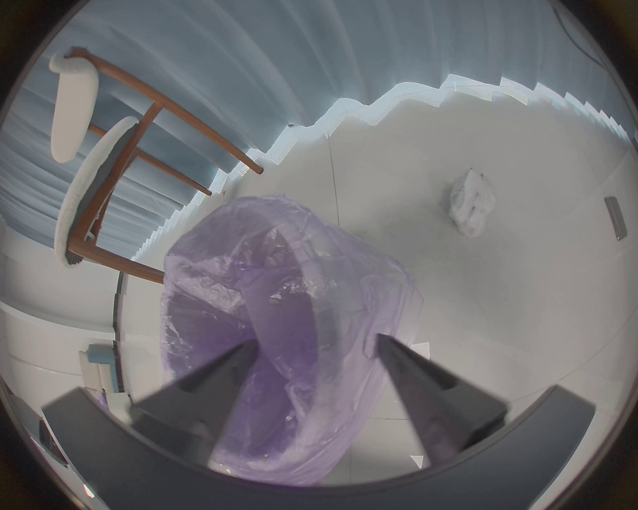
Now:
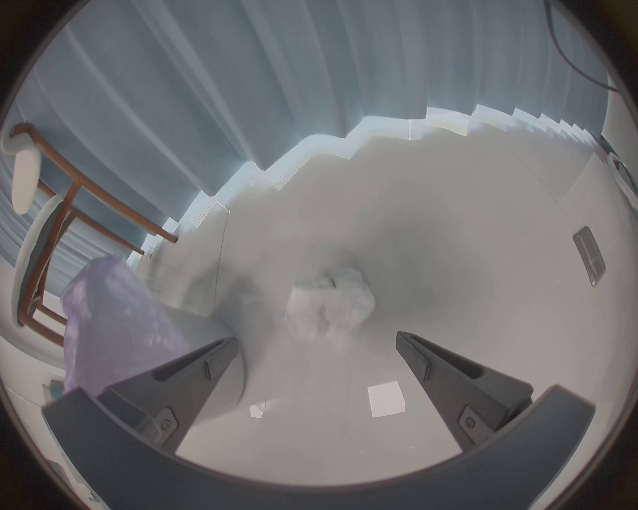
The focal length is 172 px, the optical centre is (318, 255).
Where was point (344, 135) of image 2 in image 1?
[438, 85]
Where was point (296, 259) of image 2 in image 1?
[423, 172]
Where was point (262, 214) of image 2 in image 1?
[374, 140]
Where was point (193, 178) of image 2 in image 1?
[294, 106]
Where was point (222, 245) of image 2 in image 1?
[334, 165]
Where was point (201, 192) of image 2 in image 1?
[288, 125]
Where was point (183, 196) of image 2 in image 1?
[273, 127]
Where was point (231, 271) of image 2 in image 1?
[354, 184]
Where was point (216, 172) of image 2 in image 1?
[316, 103]
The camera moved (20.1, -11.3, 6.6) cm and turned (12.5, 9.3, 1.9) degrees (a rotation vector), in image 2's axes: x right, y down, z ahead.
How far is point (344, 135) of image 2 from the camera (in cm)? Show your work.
Same point in image 1: (438, 85)
Lens distortion: too large to triangulate
Depth by eye ≈ 37.9 cm
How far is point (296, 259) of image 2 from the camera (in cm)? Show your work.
Same point in image 1: (423, 172)
Lens distortion: too large to triangulate
Depth by eye ≈ 30.2 cm
